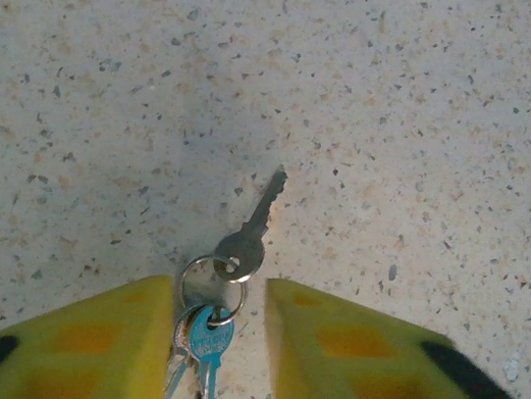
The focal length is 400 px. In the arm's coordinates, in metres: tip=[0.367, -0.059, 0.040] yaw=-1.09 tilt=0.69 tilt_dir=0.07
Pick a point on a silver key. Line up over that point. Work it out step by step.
Silver key: at (245, 246)
Spot straight below the gripper: (187, 279)
Error right in the image ≈ 0.018 m
Error up in the image ≈ 0.010 m
Image right, in the arm's axes = (cos(yaw), sin(yaw)) = (cos(-1.09), sin(-1.09)) = (0.462, -0.887)
Image up, in the arm's axes = (-sin(yaw), cos(yaw)) = (0.887, 0.462)
Move = error right · image right + error up · image up = 0.018 · (0.462, -0.887) + 0.010 · (0.887, 0.462) = (0.017, -0.011) m
Goal = tip + move = (0.367, -0.059) + (0.017, -0.011) = (0.384, -0.070) m
Length of the move = √(0.017² + (-0.011)²) = 0.02025 m
Lined up before the move (within 0.02 m)? 0.02025 ≥ 0.02, so no
